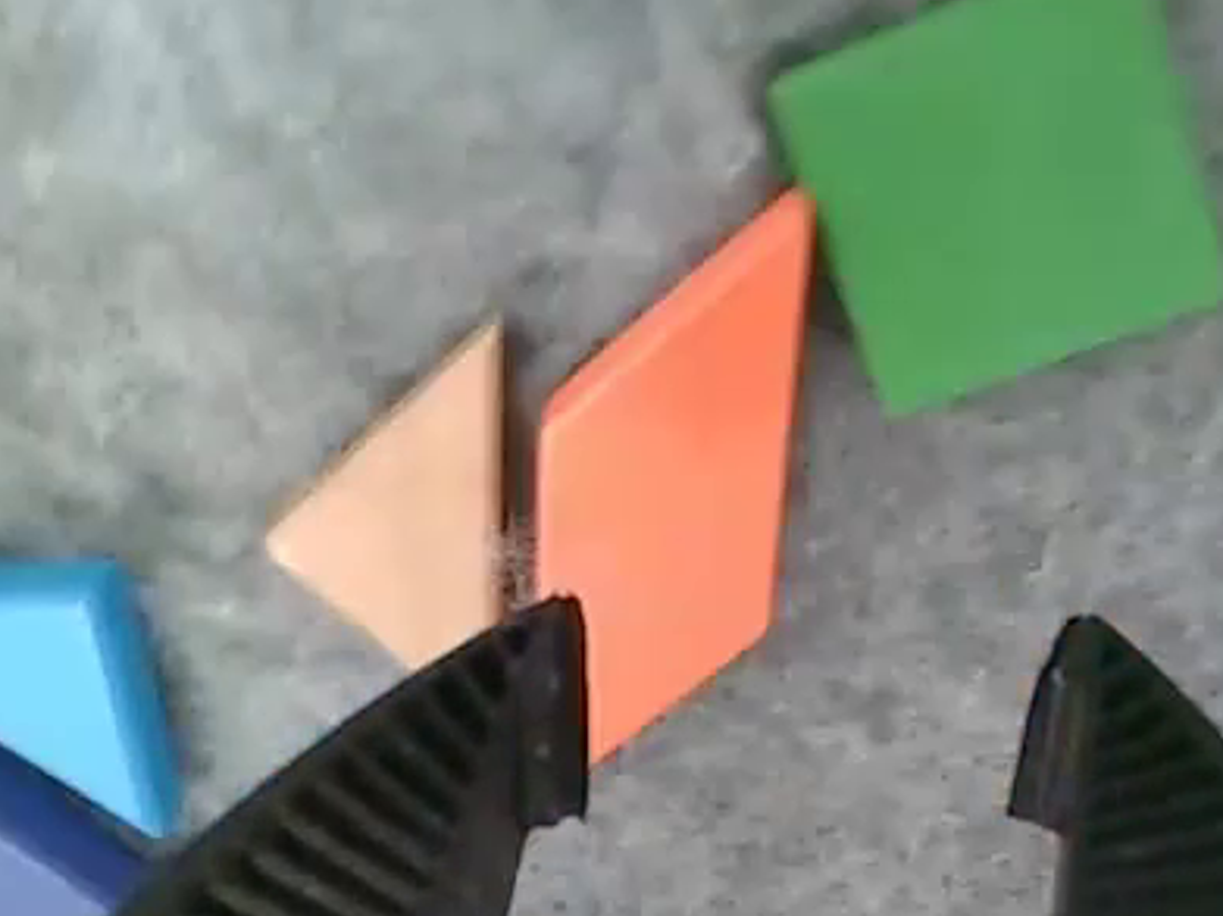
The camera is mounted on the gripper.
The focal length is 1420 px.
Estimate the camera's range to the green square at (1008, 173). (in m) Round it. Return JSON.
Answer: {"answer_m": 0.14}
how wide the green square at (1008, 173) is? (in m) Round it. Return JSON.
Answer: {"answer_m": 0.04}
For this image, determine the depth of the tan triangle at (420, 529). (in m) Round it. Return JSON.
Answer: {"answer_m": 0.15}
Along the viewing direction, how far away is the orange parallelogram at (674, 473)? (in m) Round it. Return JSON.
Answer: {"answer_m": 0.15}
